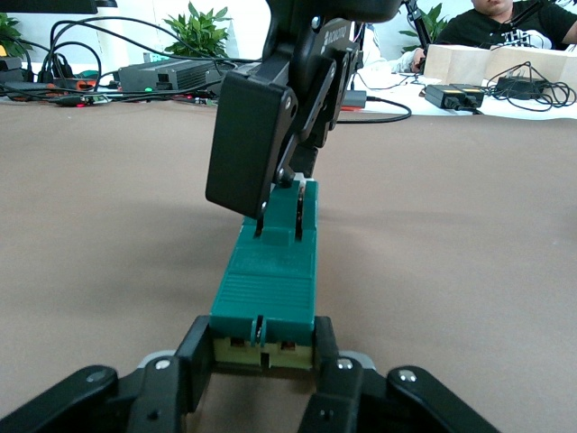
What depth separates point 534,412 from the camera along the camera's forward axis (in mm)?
136

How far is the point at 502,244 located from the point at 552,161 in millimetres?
231

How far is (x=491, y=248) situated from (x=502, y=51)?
874 millimetres

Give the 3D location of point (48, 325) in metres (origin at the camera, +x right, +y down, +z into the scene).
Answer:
(-0.121, 0.052, 0.172)

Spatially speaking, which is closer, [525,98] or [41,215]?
[41,215]

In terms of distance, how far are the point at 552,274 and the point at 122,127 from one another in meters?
0.52

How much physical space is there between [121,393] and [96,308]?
8.9 cm

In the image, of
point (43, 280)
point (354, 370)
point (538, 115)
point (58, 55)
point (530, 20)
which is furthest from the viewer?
point (530, 20)

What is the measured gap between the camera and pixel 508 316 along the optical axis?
0.18 meters

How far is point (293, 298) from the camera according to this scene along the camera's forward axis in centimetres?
15.0

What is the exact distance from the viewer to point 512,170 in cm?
36.7

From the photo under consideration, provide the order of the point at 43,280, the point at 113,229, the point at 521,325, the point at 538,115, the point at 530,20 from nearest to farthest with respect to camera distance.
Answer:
the point at 521,325 → the point at 43,280 → the point at 113,229 → the point at 538,115 → the point at 530,20

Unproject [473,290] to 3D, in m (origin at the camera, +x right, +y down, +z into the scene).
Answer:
(0.105, 0.040, 0.199)

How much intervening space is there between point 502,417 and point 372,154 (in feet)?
1.01

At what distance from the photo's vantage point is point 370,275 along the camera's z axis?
0.689 feet

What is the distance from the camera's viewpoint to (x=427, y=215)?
0.28 metres

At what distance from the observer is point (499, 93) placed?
2.474 feet

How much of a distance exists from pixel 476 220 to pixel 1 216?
14.48 inches

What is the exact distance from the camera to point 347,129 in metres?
0.50

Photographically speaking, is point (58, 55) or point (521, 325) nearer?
point (521, 325)

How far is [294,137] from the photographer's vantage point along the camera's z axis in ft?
0.59

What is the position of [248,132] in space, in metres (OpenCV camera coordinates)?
(-0.019, -0.039, 0.154)

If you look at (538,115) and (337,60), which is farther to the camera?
(538,115)
